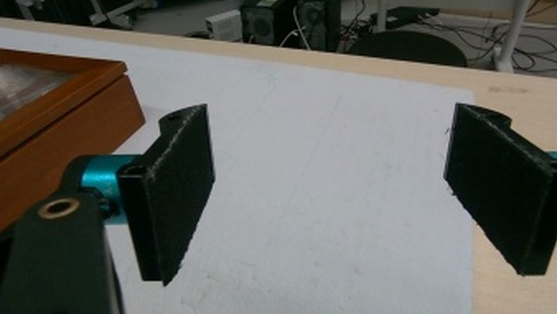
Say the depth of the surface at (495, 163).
84 millimetres

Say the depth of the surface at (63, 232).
66 millimetres

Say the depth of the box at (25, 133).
244 millimetres

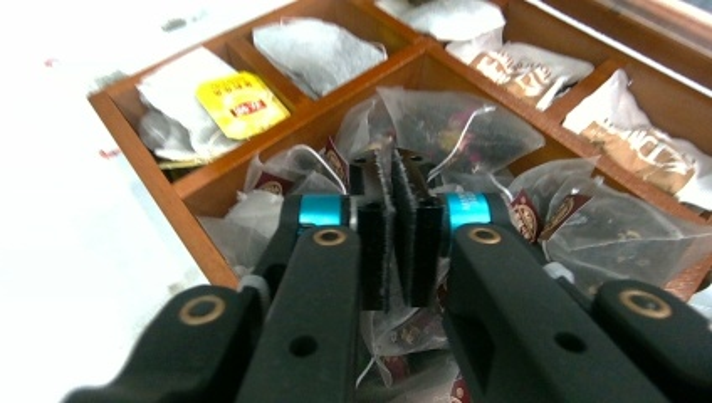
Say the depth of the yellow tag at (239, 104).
143 millimetres

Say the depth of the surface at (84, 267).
162 millimetres

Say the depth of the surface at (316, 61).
159 millimetres

